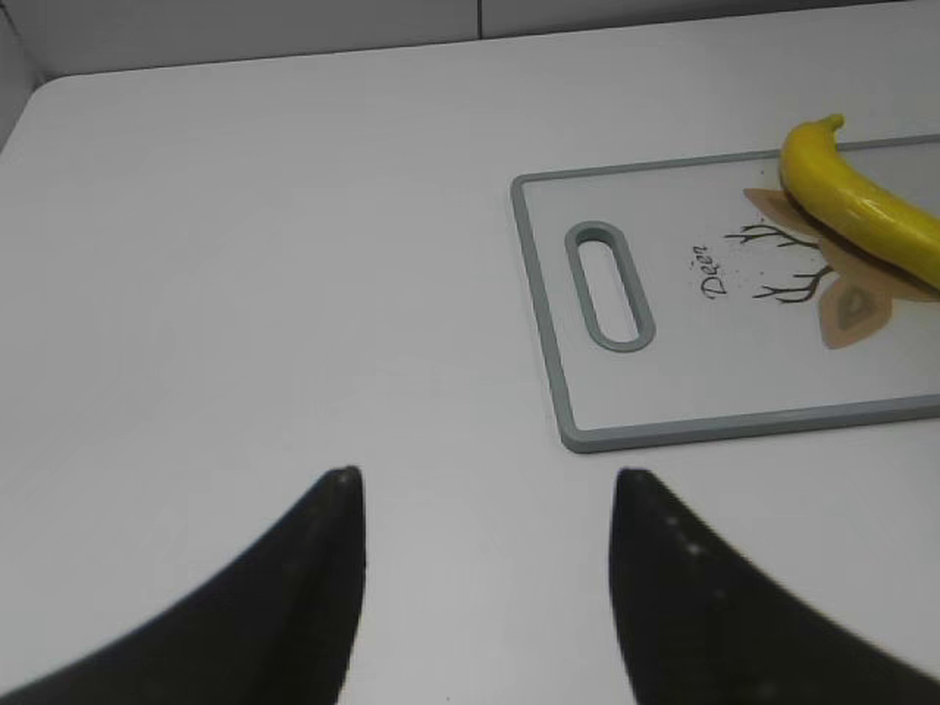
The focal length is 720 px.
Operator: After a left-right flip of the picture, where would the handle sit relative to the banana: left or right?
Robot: right
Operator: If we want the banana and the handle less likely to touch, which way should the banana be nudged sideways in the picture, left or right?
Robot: right
